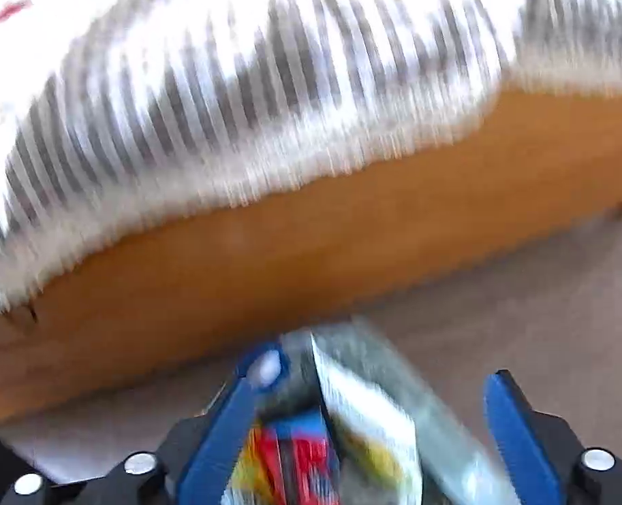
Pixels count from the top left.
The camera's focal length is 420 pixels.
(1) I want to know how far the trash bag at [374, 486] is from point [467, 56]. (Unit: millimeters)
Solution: 394
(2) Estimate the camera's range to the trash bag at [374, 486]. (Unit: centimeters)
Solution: 37.9
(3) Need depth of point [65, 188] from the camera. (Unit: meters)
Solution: 0.218
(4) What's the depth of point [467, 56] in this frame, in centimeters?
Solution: 20.3
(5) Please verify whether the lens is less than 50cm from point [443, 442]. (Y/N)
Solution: Y
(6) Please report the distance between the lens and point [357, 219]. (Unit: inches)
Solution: 13.8
